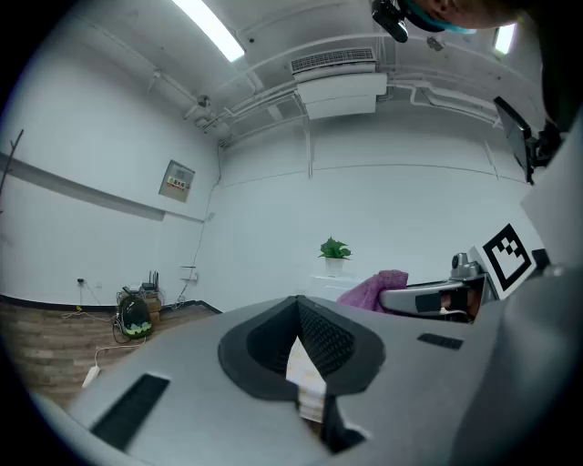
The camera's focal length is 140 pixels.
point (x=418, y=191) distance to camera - 1.13 meters.
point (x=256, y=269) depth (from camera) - 1.67 meters.
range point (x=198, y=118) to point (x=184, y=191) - 1.26 meters.
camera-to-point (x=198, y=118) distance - 1.62 meters.
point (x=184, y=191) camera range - 1.78 meters.
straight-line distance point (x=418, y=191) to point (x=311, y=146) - 1.43 meters.
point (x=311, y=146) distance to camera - 1.70 meters.
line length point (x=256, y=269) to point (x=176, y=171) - 1.91 meters.
